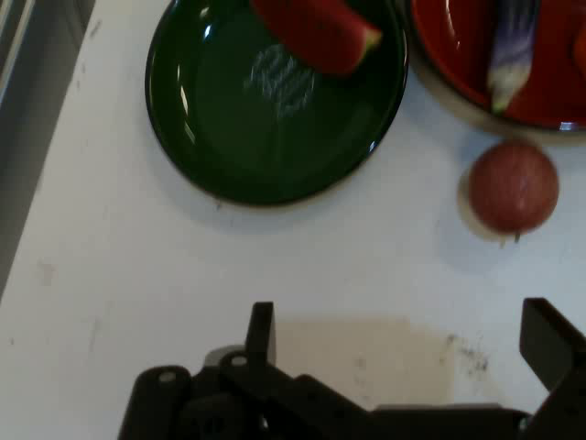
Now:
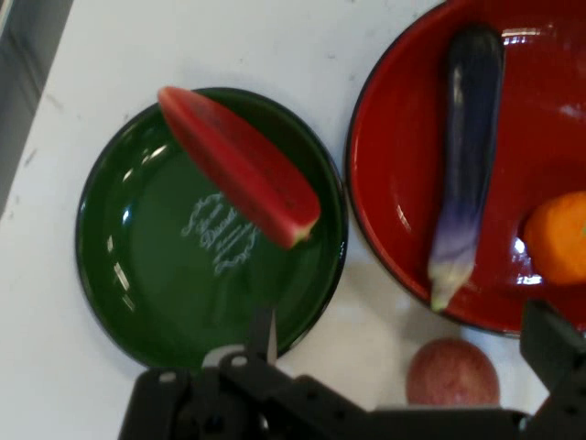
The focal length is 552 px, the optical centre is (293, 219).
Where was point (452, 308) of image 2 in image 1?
[512, 110]
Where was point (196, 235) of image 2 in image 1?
[257, 85]
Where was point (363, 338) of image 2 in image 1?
[421, 164]
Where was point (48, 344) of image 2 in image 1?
[117, 197]
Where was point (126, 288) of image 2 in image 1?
[192, 138]
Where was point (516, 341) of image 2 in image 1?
[570, 152]
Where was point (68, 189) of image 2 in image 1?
[132, 55]
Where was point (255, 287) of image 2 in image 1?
[315, 128]
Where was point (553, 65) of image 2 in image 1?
out of view
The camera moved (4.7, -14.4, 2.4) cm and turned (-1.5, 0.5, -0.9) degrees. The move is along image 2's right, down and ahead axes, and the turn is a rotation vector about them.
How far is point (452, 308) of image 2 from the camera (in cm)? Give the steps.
In image 1: (512, 110)
Lens distortion: small
With the camera's turn undone = (512, 110) rotated by (1.5, -0.5, 0.9) degrees = (509, 99)
Disparity in y = 99 - 308 = -209 px
Pixels from centre = 99 - 219 = -120 px
Depth = (focal length * move down - pixels from centre * move ahead) / disparity = (552 * (-14.4) - (-120) * 2.4) / (-209) = (-7948.8 - (-288)) / (-209) = -7660.8 / (-209) = 36.7 cm
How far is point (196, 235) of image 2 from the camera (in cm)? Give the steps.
In image 1: (257, 85)
Lens distortion: small
With the camera's turn undone = (257, 85) rotated by (1.5, -0.5, 0.9) degrees = (254, 69)
Disparity in y = 69 - 235 = -166 px
Pixels from centre = 69 - 219 = -150 px
Depth = (focal length * move down - pixels from centre * move ahead) / disparity = (552 * (-14.4) - (-150) * 2.4) / (-166) = (-7948.8 - (-360)) / (-166) = -7588.8 / (-166) = 45.7 cm
